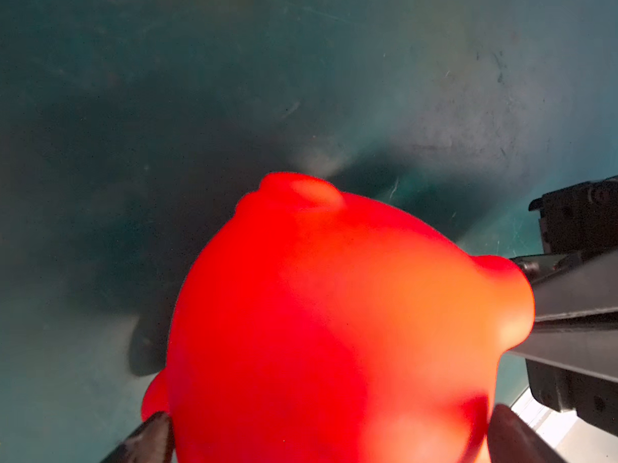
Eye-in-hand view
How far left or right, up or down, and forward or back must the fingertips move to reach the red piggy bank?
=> 0.3 cm to the right, 2.8 cm up, 0.4 cm back
